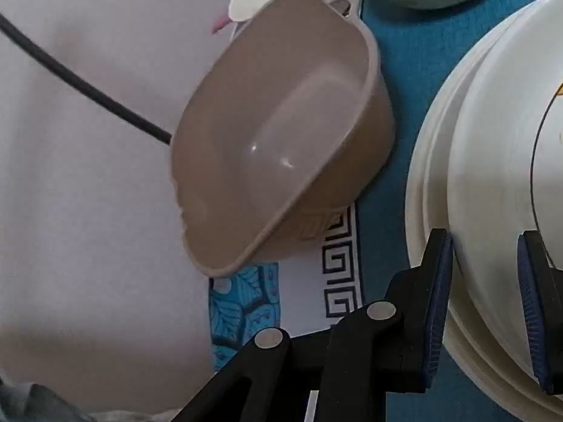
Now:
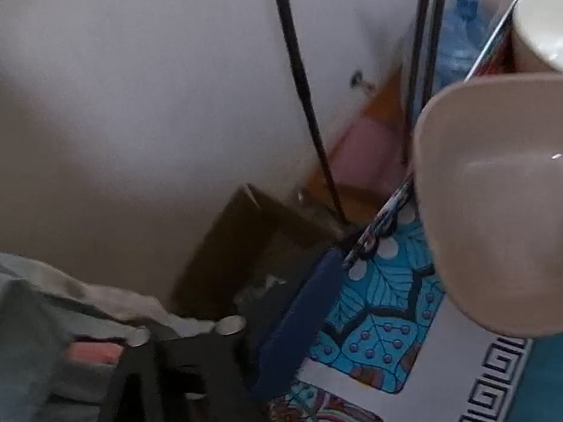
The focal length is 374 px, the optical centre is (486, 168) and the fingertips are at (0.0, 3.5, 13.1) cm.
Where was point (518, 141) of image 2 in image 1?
[274, 95]
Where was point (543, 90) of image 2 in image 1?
[242, 44]
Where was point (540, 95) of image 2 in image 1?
[244, 49]
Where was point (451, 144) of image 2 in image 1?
[227, 145]
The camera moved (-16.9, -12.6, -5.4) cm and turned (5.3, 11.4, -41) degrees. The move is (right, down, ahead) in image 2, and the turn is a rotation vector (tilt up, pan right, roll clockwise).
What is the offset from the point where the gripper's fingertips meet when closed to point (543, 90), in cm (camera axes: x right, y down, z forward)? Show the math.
In image 1: (242, 44)
Lens distortion: too large to triangulate
Estimated depth ~ 26.1 cm
Right of the camera ~ 4.1 cm
Down from the camera ~ -5.6 cm
From the fingertips = (right, down, depth) - fingertips = (4.1, -5.6, 26.1) - (0.0, 3.5, 13.1) = (4.1, -9.1, 13.0) cm
Between the fingers? no
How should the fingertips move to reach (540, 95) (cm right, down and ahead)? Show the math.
In image 1: (244, 49)
Lens distortion: too large to triangulate
Estimated depth ~ 26.4 cm
Right of the camera ~ 3.9 cm
Down from the camera ~ -5.3 cm
From the fingertips = (right, down, depth) - fingertips = (3.9, -5.3, 26.4) - (0.0, 3.5, 13.1) = (3.9, -8.8, 13.3) cm
Between the fingers? no
